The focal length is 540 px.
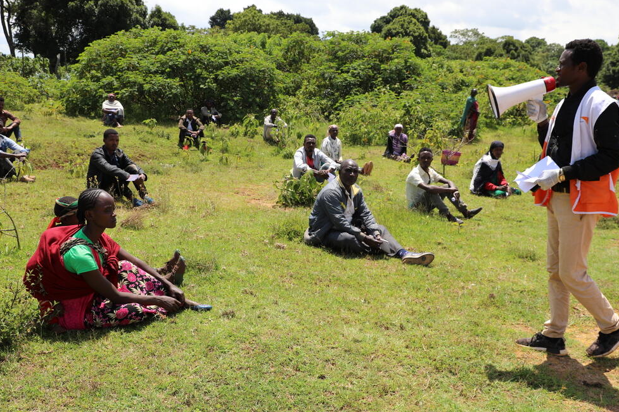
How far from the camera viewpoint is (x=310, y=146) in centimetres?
914

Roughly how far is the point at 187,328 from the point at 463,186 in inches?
327

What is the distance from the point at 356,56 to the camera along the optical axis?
69.3 ft

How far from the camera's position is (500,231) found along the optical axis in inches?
320

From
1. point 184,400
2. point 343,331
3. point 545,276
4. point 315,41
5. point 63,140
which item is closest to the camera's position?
point 184,400

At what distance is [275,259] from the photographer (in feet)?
20.0

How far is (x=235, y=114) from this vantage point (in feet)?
57.3

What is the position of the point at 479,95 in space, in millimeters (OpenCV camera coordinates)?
(5869, -3796, 18762)

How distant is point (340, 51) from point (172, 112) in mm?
7506

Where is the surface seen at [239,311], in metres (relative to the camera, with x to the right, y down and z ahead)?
(-0.61, 0.91, 4.68)

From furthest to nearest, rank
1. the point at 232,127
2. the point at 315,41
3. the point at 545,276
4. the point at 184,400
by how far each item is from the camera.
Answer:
1. the point at 315,41
2. the point at 232,127
3. the point at 545,276
4. the point at 184,400

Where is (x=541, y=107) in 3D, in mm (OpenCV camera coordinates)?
(1710, -729, 4021)

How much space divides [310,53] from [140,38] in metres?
7.51

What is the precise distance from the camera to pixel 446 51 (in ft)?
138

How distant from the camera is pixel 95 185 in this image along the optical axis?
7863 mm

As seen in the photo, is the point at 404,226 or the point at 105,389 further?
the point at 404,226

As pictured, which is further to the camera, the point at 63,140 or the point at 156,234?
the point at 63,140

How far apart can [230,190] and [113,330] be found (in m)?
5.81

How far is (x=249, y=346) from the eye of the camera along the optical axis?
4.10m

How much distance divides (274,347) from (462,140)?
11499 millimetres

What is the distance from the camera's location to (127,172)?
8147 mm

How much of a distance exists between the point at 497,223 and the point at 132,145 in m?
8.26
